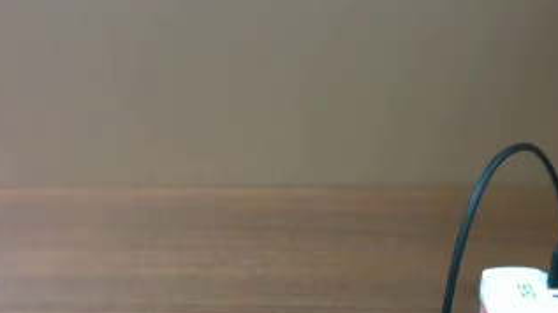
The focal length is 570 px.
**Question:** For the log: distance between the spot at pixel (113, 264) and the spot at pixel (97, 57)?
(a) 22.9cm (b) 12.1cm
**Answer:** a

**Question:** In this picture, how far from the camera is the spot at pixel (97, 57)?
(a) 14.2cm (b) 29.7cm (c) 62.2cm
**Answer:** c

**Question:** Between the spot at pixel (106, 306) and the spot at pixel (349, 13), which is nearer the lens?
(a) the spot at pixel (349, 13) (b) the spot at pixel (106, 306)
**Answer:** b

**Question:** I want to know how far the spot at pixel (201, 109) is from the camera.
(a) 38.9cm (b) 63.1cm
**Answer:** b

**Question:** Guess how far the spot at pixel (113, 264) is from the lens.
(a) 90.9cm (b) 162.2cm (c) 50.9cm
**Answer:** c

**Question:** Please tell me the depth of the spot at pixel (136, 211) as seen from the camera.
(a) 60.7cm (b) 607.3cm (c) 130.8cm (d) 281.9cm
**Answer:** a

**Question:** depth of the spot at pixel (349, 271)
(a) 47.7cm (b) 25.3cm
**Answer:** a

